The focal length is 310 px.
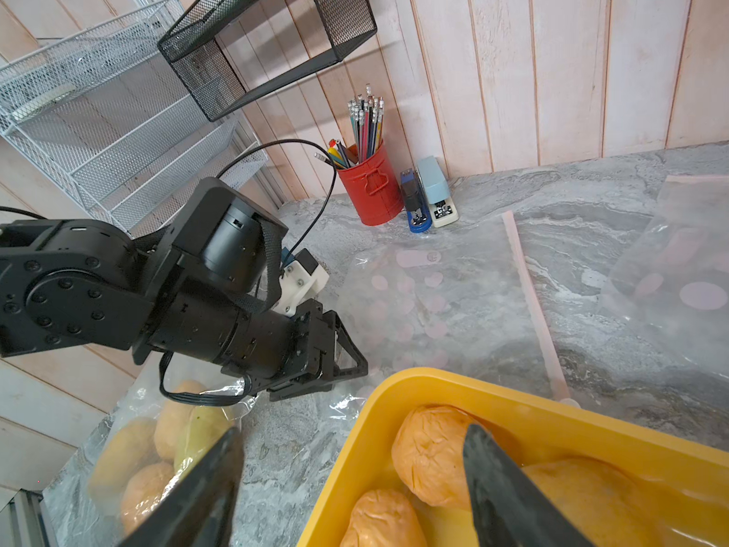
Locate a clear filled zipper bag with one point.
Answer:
(124, 427)

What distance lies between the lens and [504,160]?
0.521 m

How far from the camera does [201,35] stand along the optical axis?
464mm

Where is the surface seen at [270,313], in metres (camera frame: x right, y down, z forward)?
(-0.081, 0.032, 0.258)

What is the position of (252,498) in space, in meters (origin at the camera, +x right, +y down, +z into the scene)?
(-0.122, 0.227, 0.329)

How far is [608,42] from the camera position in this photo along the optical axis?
369 millimetres

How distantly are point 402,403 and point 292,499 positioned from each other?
0.512 ft

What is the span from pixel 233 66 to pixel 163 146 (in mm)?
226

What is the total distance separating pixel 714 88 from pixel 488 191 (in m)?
0.252

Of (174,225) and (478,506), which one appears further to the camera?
(174,225)

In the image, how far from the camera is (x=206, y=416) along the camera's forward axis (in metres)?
0.353

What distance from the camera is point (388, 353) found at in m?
0.380

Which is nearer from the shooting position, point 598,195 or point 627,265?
point 627,265

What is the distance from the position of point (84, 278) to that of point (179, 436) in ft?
0.907

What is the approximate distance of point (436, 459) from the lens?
0.230 metres

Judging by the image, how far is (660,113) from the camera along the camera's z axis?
0.386 m

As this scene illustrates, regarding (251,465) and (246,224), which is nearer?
(246,224)

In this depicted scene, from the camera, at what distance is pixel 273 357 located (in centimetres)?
25.9
